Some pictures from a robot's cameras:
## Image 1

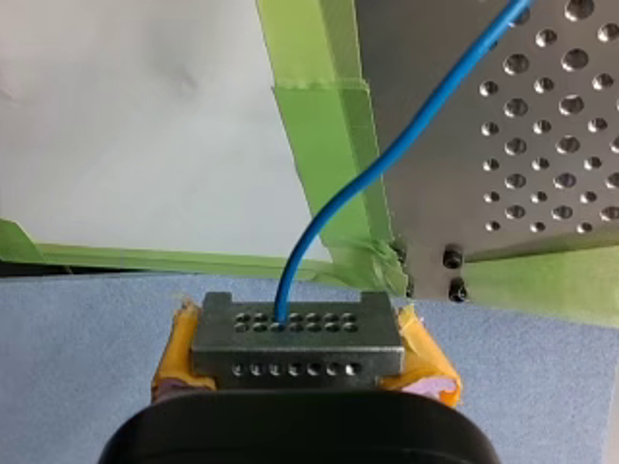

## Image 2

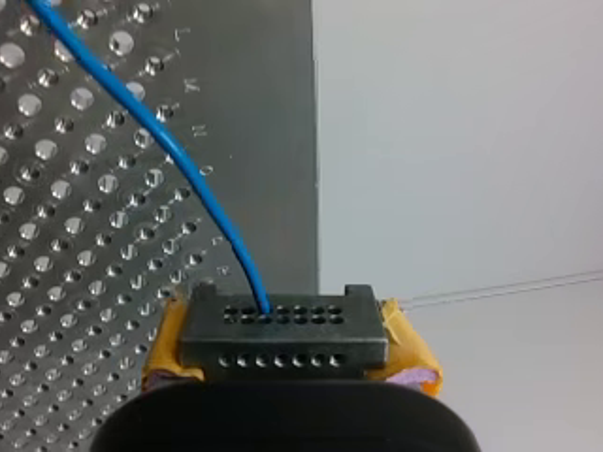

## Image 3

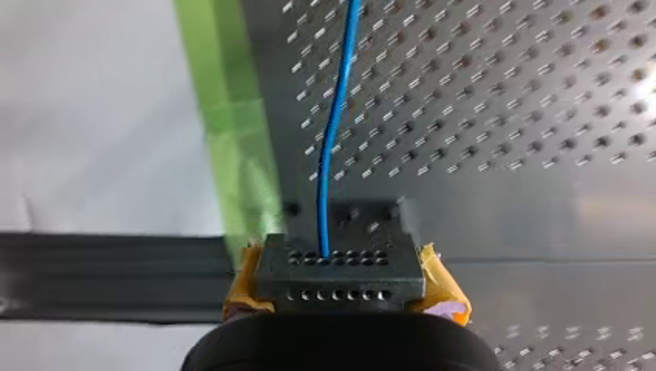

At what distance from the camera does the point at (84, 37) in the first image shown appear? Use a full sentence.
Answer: The point at (84, 37) in the first image shown is at a depth of 27.8 cm.
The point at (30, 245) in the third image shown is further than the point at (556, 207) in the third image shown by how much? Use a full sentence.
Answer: The depth gap between the point at (556, 207) in the third image shown and the farther point at (30, 245) in the third image shown is 11.7 cm.
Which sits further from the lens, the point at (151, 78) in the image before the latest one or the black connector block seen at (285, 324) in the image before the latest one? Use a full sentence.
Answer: Of the black connector block seen at (285, 324) in the image before the latest one and the point at (151, 78) in the image before the latest one, the one farther from the camera is the point at (151, 78) in the image before the latest one.
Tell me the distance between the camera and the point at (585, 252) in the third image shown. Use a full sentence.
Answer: The point at (585, 252) in the third image shown sits 31.4 cm from the camera.
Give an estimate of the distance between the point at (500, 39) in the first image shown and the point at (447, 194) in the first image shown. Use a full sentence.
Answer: Measured in 3D, the distance from the point at (500, 39) in the first image shown to the point at (447, 194) in the first image shown is 8.5 cm.
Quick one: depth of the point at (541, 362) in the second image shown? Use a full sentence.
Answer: The distance from the camera to the point at (541, 362) in the second image shown is 116.2 cm.
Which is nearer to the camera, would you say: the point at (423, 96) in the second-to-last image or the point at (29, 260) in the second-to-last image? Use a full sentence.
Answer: Weighing the point at (423, 96) in the second-to-last image against the point at (29, 260) in the second-to-last image for camera distance, the nearer is the point at (29, 260) in the second-to-last image.
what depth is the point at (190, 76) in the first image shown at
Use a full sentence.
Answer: Looking through the camera, the point at (190, 76) in the first image shown is about 27.7 cm away.
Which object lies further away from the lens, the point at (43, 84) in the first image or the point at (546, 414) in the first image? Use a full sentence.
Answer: Of the point at (43, 84) in the first image and the point at (546, 414) in the first image, the one sitting further away is the point at (546, 414) in the first image.
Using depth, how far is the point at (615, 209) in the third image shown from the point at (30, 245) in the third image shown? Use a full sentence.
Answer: The actual distance between the point at (615, 209) in the third image shown and the point at (30, 245) in the third image shown is close to 47.8 cm.
